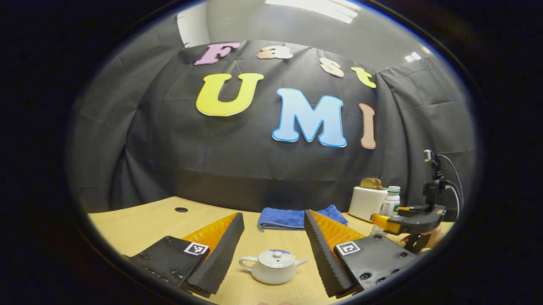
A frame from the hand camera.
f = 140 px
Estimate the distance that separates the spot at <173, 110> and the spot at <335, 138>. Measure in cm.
89.5 centimetres
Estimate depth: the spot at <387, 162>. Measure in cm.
64.0 centimetres
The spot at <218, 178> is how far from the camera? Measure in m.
0.582 metres
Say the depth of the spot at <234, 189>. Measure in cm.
58.6 centimetres
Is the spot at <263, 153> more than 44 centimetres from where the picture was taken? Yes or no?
yes
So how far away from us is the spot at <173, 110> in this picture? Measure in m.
0.572 metres
